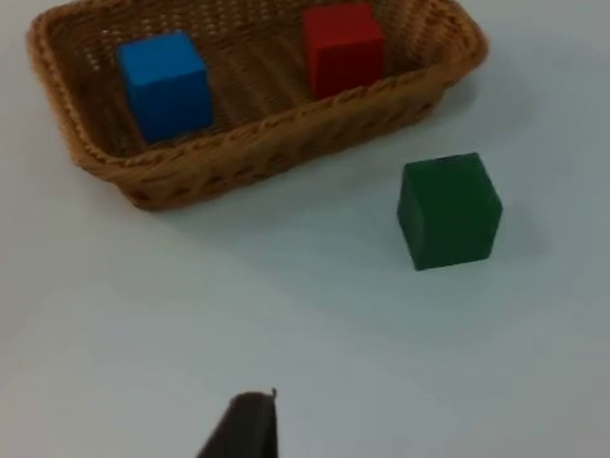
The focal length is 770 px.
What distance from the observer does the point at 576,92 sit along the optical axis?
1.950 ft

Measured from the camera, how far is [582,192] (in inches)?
20.68

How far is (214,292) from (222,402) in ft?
0.249

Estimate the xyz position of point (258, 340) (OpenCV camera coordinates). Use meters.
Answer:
(-0.027, 0.066, 0.452)

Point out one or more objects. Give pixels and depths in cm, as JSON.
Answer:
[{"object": "basket", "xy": [248, 158], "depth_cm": 50.4}, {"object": "green cube", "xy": [449, 211], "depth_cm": 45.0}]

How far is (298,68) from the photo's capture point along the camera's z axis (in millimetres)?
600

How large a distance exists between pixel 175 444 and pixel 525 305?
220 mm

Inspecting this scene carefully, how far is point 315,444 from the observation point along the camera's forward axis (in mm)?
409

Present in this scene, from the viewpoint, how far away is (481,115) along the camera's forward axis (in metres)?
0.579

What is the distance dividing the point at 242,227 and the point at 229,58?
0.166 metres

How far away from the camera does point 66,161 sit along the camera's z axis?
0.553 meters

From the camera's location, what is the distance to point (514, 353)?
0.444 metres

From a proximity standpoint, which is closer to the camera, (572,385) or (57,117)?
(572,385)

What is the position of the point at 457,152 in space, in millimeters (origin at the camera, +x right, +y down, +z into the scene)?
(109, -55, 554)

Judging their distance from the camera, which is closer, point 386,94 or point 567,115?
point 386,94

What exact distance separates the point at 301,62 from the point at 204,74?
10.9 centimetres

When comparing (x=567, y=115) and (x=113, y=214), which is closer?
(x=113, y=214)

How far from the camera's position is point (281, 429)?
1.362 ft
